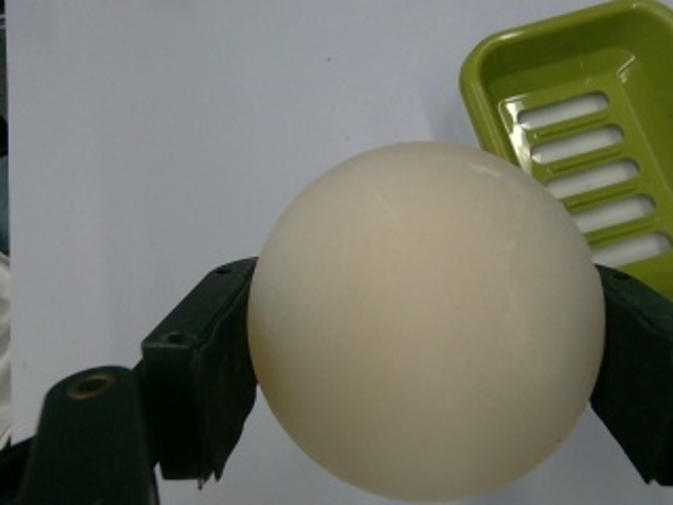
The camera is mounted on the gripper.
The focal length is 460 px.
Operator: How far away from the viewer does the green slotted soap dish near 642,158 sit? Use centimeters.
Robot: 19 cm
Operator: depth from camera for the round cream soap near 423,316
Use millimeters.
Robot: 64 mm
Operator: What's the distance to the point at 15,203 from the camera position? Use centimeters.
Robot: 24 cm
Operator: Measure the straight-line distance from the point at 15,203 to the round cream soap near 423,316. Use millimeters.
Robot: 246 mm
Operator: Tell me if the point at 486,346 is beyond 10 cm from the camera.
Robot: no
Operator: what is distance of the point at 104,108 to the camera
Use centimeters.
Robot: 24 cm
